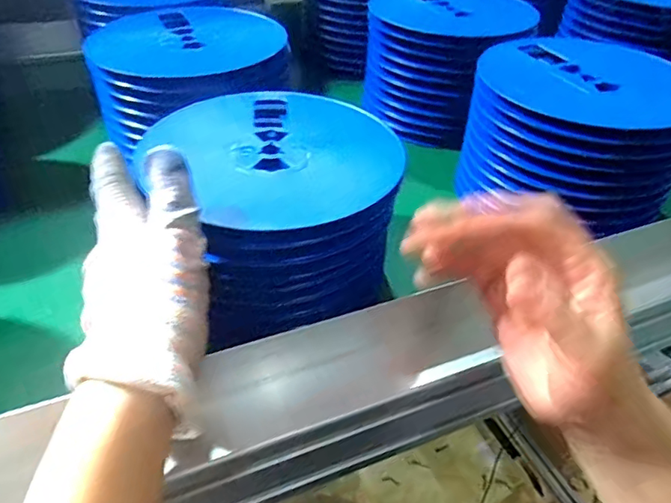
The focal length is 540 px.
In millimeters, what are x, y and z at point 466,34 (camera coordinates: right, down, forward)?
(130, -218, 544)

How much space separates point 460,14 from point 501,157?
0.690ft

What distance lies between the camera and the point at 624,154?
0.399 metres

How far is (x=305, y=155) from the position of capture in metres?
0.356

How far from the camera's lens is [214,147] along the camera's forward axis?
0.355 m

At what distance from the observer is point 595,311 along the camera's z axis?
0.256 metres

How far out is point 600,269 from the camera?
0.266m

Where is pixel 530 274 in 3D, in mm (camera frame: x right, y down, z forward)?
(86, 10, 243)

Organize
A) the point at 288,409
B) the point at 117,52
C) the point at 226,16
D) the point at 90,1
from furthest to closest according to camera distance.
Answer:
the point at 90,1, the point at 226,16, the point at 117,52, the point at 288,409

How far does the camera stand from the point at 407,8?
1.915 feet

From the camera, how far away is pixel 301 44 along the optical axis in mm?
733

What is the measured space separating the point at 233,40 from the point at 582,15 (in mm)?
464

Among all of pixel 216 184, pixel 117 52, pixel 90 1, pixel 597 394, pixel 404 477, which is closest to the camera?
pixel 597 394

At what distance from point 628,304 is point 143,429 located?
0.466 m

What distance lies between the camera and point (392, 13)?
574 mm

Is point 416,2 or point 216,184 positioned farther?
point 416,2

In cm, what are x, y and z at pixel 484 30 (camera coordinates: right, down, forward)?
(14.9, -22.3, 54.7)

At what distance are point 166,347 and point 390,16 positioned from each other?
462 mm

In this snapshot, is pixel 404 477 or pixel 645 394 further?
pixel 404 477

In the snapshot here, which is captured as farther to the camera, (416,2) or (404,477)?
(404,477)

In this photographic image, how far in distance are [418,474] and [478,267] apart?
4.452 ft

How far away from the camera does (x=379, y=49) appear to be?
579 millimetres

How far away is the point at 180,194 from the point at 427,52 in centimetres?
38.1
